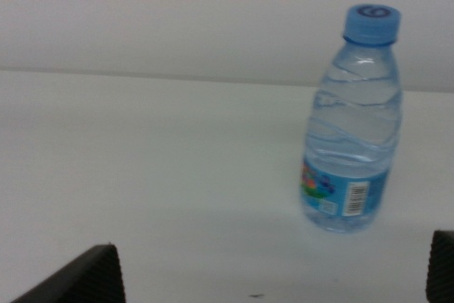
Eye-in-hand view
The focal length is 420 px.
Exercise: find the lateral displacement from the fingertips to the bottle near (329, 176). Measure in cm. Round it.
4 cm right
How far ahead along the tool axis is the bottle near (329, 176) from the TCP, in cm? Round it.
17 cm
